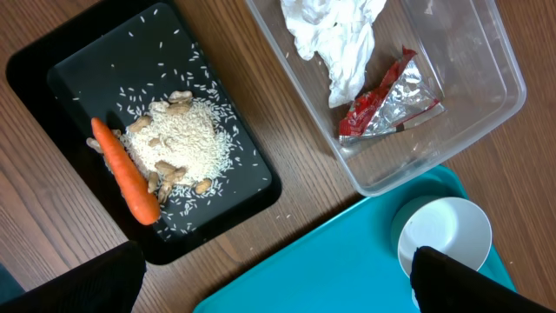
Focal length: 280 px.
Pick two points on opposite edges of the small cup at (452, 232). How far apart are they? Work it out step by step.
True size ≈ 11.9 cm
Edge pixels: (391, 238), (491, 229)
Size in pixels = sqrt((491 - 391)^2 + (238 - 229)^2) = 100 px
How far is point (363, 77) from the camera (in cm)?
31.1
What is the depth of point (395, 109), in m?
0.31
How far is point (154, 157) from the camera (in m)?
0.33
